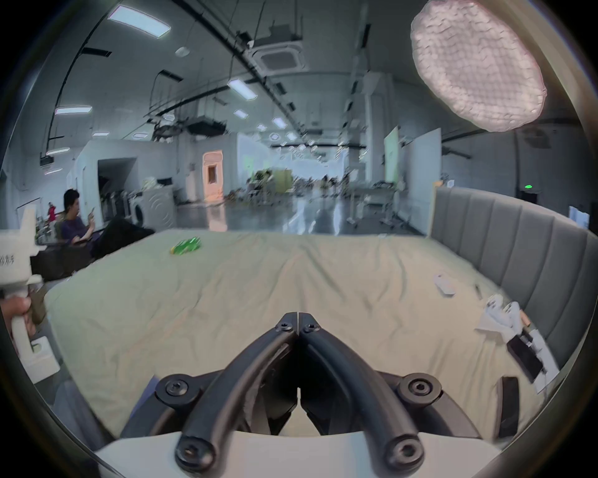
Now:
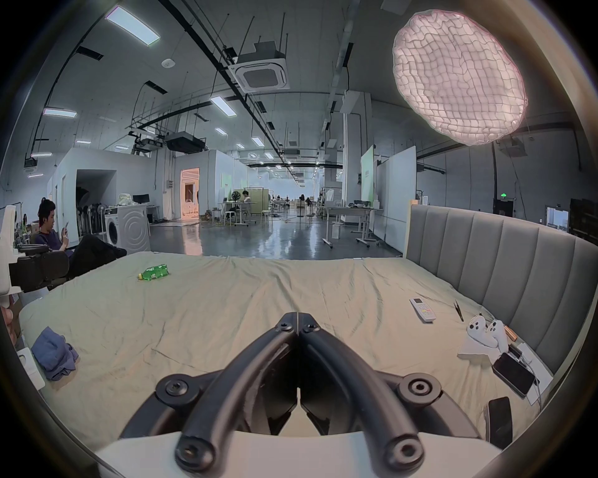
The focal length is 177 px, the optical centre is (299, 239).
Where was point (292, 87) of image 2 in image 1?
[312, 68]
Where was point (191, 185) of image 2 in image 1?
[213, 167]
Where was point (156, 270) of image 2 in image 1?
[188, 243]
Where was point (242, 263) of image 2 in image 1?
[272, 237]
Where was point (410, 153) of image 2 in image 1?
[434, 136]
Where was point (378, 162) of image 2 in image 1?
[403, 144]
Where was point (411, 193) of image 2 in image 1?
[436, 175]
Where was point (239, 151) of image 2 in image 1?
[261, 132]
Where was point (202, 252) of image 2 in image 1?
[228, 230]
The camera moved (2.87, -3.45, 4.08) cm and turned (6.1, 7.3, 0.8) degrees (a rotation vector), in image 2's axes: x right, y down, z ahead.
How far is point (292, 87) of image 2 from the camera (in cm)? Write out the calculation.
In image 1: (312, 68)
Lens distortion: too large to triangulate
Depth ≈ 454.6 cm
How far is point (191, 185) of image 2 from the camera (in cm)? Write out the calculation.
In image 1: (213, 167)
Lens distortion: too large to triangulate
Depth ≈ 642.6 cm
